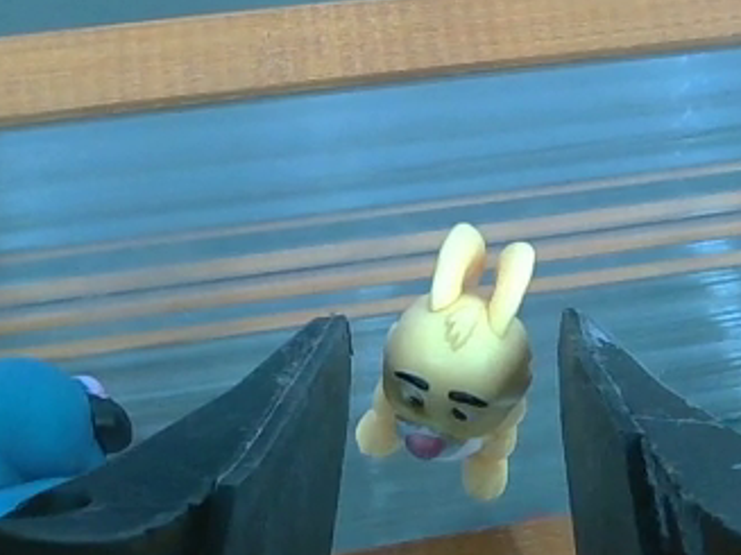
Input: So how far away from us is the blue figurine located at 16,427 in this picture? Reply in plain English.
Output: Approximately 141 mm.
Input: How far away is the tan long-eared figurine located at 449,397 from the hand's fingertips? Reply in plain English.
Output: 17 mm, roughly.
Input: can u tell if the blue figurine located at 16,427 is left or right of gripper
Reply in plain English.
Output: Left, no doubt.
